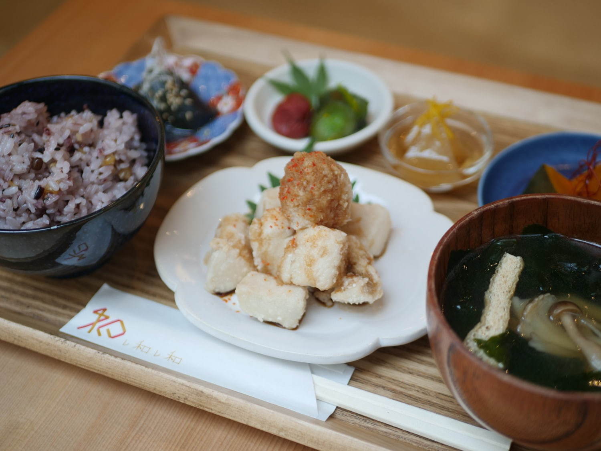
### Estimate the distance that separates the white flower-shaped plate at [318, 320] and the blue patterned small dish at [205, 87].
roughly 23.5 centimetres

### How far off is the surface at [501, 272] from the green pickled vegetable at [333, 121]?
roughly 20.2 centimetres

### How far is the surface at [121, 4] beyond the white flower-shaped plate at [318, 320] as seen from the camera?
roughly 28.5 centimetres

### Give me the depth of the surface at [192, 341].
roughly 44.2 centimetres

### Relative to the camera, is the green pickled vegetable at [333, 121] nearer than the surface at [572, 244]? Write 1 for yes and 0 for no.
0

### Measure how far the surface at [572, 244] and the surface at [192, 341] are from each other.
roughly 20.6 centimetres

### The blue patterned small dish at [205, 87] — depth?
roughly 59.8 centimetres

### what is distance of the surface at [501, 272] to the camera
roughly 39.7 centimetres

